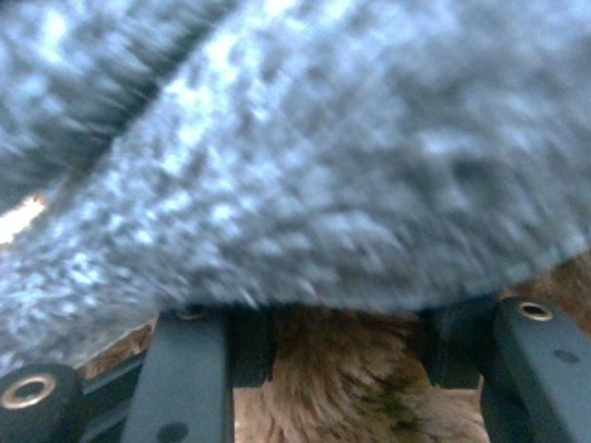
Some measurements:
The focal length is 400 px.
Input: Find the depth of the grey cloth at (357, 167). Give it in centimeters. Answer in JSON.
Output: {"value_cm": 7.6}
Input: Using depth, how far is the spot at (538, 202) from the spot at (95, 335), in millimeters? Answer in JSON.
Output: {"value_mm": 92}
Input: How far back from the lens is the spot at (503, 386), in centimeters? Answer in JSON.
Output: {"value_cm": 7.1}
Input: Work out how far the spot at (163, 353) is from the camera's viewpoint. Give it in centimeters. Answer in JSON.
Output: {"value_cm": 6.4}
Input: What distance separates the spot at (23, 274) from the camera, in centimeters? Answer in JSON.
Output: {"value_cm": 8.6}
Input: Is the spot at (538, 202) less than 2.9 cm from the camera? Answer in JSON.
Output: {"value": false}
